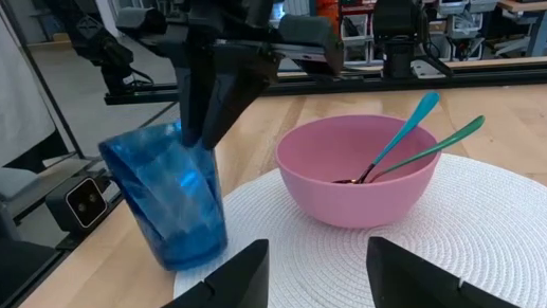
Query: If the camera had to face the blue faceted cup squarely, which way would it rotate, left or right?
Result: left
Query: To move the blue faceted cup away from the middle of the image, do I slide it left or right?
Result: left
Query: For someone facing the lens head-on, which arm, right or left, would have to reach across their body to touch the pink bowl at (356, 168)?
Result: right
